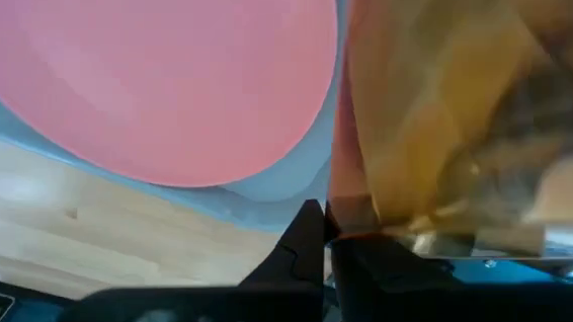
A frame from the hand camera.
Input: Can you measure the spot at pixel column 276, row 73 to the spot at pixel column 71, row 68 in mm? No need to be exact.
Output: 144
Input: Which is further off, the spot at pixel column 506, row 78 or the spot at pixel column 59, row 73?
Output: spot at pixel column 59, row 73
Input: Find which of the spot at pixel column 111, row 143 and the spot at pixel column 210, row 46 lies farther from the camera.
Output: spot at pixel column 111, row 143
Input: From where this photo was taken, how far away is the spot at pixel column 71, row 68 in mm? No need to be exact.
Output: 228
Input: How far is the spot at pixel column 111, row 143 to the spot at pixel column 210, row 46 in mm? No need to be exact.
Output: 120
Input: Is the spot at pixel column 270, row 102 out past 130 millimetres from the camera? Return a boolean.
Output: true
